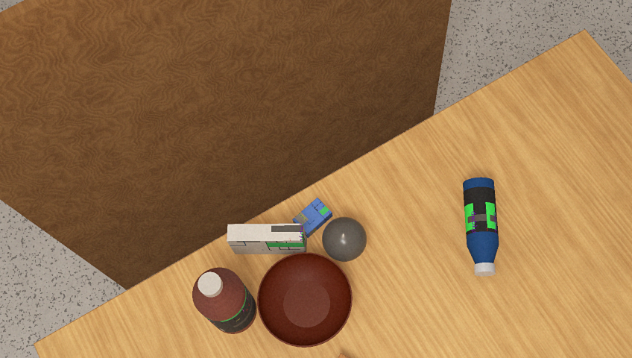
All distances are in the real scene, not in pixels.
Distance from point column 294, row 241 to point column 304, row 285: 83 mm
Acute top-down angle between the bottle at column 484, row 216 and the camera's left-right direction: 89°
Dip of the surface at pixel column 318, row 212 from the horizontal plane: 0°
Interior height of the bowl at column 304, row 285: 36 mm
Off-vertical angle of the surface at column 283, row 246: 0°
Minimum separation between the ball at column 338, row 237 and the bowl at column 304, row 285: 5 mm
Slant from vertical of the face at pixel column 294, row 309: 90°
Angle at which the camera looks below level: 68°
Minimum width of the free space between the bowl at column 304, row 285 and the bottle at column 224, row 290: 6 mm
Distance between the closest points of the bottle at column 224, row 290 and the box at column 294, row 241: 51 mm
